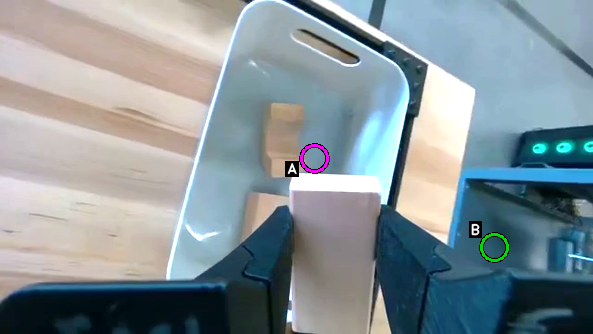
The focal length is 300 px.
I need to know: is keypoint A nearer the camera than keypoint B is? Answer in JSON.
{"answer": true}

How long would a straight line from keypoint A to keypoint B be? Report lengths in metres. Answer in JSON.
{"answer_m": 1.681}

